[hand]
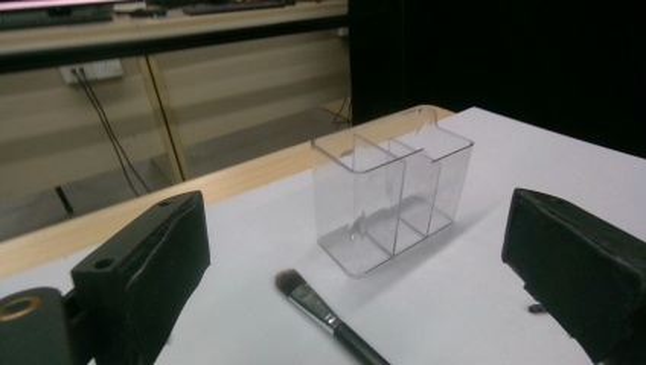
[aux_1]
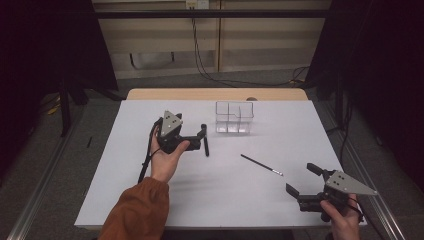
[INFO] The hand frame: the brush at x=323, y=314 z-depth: 9.1 in
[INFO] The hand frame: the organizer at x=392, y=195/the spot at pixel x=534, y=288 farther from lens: the organizer at x=392, y=195
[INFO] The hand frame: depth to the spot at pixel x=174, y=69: 50.2 in
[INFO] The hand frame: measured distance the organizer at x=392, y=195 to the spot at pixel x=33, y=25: 57.7 in
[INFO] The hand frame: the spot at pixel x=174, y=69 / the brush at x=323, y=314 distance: 51.5 in
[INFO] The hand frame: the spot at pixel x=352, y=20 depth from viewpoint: 47.9 in
